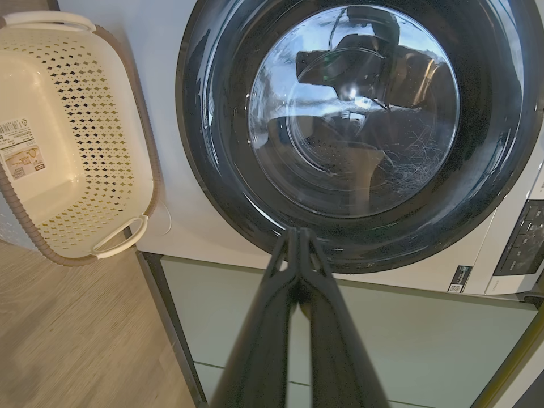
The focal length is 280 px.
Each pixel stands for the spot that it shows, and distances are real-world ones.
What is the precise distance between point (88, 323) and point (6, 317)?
0.164 meters

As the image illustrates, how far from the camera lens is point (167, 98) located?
45.2cm

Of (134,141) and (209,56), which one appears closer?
(209,56)

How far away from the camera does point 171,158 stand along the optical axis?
1.658 feet

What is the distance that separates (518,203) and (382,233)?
0.200 metres

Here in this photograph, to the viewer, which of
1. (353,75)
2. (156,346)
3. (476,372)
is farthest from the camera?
(156,346)

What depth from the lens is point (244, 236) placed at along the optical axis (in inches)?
19.33

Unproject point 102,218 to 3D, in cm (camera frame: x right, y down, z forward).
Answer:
(-27.4, 2.3, 47.3)

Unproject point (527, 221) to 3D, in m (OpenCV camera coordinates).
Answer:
(0.384, 0.027, 0.375)

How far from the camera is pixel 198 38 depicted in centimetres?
36.6

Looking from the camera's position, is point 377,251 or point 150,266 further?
point 150,266

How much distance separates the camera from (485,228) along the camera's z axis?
1.296ft

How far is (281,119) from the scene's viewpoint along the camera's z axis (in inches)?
16.88

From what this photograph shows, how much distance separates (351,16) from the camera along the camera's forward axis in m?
0.336

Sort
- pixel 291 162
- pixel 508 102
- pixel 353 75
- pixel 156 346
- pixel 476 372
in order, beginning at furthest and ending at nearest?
pixel 156 346 > pixel 476 372 > pixel 291 162 > pixel 353 75 > pixel 508 102

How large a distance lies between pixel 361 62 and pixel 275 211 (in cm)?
25.7

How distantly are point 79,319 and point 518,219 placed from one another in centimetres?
78.2

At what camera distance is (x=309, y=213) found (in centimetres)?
45.8

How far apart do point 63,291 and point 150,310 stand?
0.932ft

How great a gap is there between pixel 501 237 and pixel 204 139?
19.14 inches

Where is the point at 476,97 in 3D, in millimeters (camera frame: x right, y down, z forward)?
(257, -134, 317)

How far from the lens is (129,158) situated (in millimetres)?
503

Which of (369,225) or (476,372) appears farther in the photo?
(476,372)
